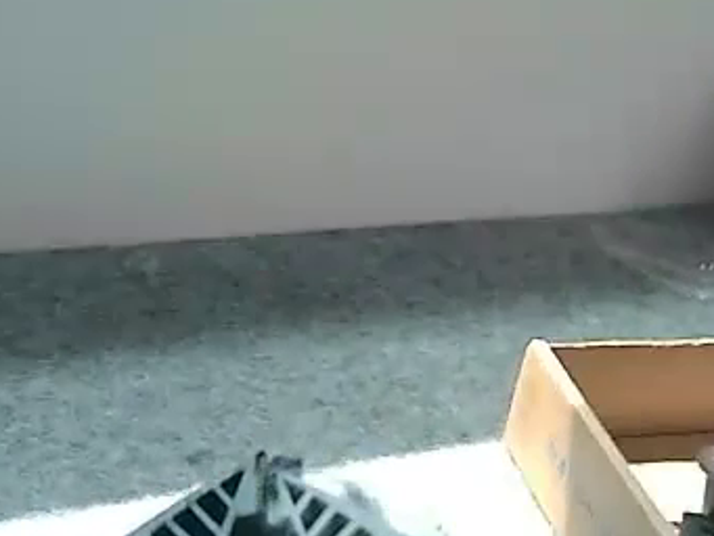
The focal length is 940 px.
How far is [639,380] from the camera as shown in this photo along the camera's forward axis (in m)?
0.380

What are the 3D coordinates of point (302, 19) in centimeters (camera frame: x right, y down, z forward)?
(-2.7, -12.2, 47.8)

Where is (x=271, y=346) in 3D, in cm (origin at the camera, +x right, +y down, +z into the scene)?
(-3.9, 3.6, 42.8)

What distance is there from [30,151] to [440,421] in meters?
0.235

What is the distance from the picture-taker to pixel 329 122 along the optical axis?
510mm

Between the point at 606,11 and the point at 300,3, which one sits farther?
the point at 606,11

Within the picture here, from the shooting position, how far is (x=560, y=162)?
583 millimetres

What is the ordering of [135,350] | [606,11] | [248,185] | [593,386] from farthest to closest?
[606,11]
[248,185]
[135,350]
[593,386]

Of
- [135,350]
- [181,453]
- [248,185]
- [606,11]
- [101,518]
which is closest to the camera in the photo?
[101,518]

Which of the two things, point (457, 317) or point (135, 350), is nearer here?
point (135, 350)

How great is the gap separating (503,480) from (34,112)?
0.273 m

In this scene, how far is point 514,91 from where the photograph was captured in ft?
1.790

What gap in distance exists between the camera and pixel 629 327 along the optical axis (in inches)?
18.99

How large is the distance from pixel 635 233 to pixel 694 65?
104 mm

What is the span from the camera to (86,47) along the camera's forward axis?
1.453 ft

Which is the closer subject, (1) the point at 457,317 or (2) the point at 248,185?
(1) the point at 457,317

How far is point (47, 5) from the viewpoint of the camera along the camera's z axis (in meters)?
0.428

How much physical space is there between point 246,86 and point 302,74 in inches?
1.19

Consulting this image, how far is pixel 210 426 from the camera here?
1.212ft

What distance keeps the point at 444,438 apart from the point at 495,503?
4.0 centimetres

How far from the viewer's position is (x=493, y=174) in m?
0.568

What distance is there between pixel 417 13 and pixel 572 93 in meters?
0.116

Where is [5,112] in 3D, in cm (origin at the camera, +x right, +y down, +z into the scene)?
(-16.4, -7.2, 44.2)
